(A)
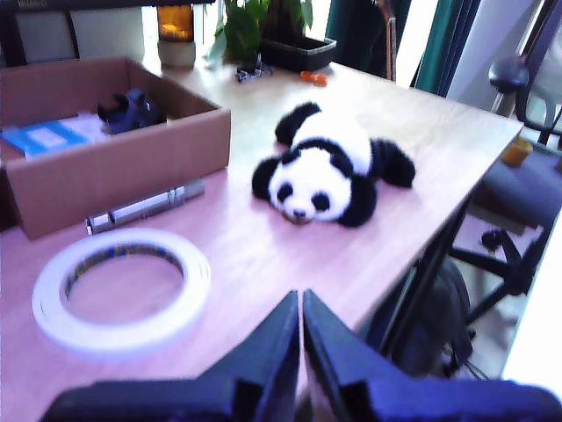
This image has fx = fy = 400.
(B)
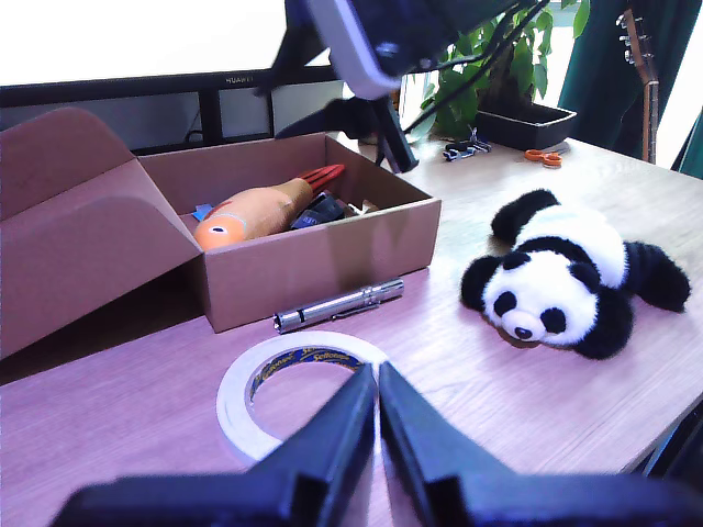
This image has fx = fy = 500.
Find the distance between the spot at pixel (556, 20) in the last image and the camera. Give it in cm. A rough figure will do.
I'd estimate 71 centimeters.
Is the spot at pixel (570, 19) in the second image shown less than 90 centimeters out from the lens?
Yep.
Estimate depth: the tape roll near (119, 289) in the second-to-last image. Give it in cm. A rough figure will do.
It's 29 centimeters away.
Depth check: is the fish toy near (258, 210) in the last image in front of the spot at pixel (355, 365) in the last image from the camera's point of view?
Nope.
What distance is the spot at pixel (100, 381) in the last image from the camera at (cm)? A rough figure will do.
The camera is 32 centimeters from the spot at pixel (100, 381) in the last image.
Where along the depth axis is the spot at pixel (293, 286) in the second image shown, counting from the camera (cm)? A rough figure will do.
That's 37 centimeters.
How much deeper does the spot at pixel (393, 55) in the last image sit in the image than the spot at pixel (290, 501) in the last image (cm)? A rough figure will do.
About 23 centimeters.
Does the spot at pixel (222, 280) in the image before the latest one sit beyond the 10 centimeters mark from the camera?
Yep.
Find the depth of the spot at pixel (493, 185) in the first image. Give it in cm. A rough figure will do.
Maybe 112 centimeters.
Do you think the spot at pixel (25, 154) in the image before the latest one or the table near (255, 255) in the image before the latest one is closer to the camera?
The table near (255, 255) in the image before the latest one, it seems.
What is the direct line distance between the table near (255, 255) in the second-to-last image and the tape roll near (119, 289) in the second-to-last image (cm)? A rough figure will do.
About 11 centimeters apart.
